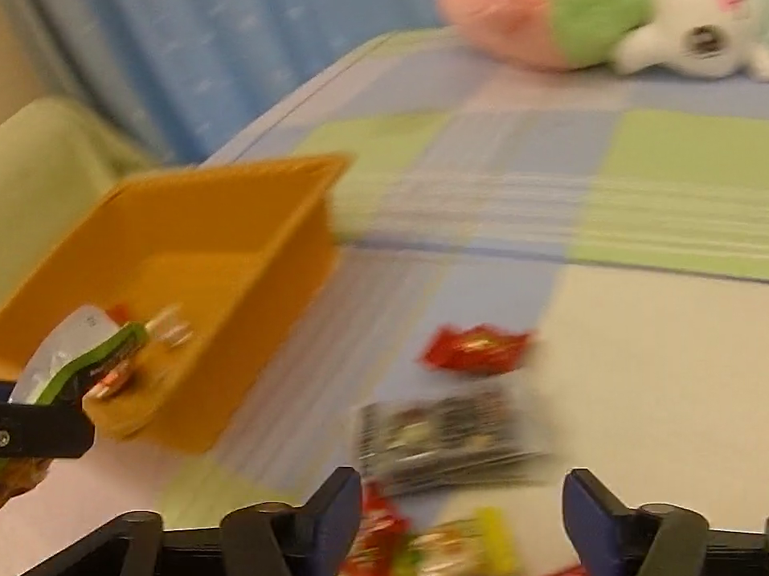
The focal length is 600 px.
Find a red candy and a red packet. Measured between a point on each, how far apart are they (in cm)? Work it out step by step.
Red candy: pixel (482, 349), depth ~ 27.7 cm
Red packet: pixel (370, 566), depth ~ 22.2 cm
Difference across the image ~ 9.6 cm
Depth difference = 27.7 - 22.2 = 5.5 cm
Straight-line distance = sqrt(difference across the image**2 + depth difference**2) = sqrt(9.6**2 + 5.5**2) = 11.1 cm
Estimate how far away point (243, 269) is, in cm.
41.8
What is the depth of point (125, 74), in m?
1.10
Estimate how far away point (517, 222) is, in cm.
36.6
